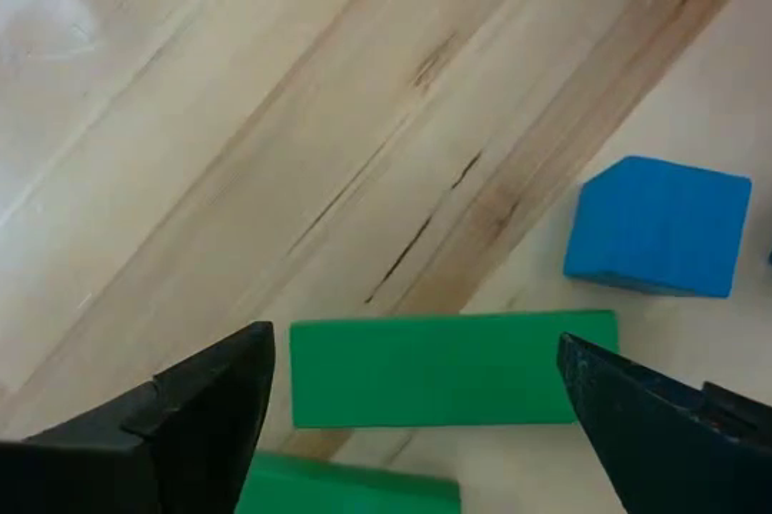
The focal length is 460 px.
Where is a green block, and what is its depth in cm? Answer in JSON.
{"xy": [431, 370], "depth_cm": 12.8}
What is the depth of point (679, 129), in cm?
13.8
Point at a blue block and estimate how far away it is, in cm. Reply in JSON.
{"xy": [662, 209], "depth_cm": 10.9}
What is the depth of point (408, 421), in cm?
12.8
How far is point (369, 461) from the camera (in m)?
0.143
